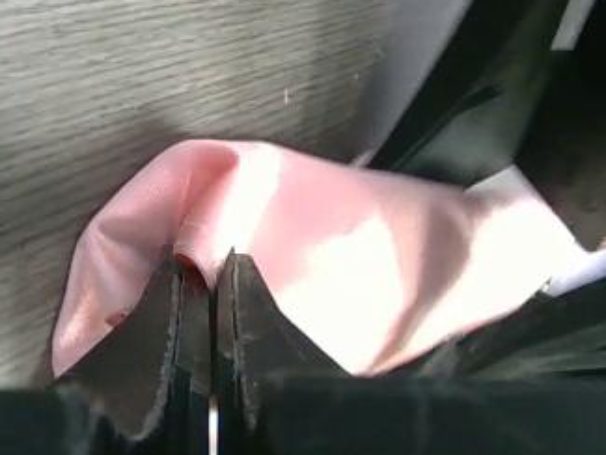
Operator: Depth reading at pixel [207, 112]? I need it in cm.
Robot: 15.5 cm.
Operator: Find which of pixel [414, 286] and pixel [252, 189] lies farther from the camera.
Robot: Pixel [414, 286].
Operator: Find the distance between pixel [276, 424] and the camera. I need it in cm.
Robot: 3.5 cm.
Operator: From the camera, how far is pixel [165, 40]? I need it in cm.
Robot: 13.4 cm.
